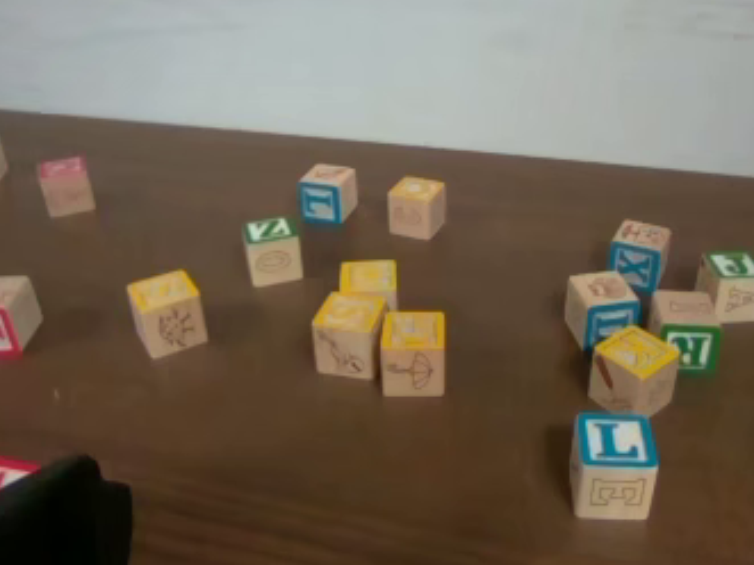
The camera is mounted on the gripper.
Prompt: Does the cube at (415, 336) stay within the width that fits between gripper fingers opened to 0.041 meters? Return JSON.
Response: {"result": true}

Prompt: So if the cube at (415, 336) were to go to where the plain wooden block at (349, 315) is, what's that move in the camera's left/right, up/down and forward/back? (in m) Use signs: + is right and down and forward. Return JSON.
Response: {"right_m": -0.034, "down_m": -0.009, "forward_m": 0.012}

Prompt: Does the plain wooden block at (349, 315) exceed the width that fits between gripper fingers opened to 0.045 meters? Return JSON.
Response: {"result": false}

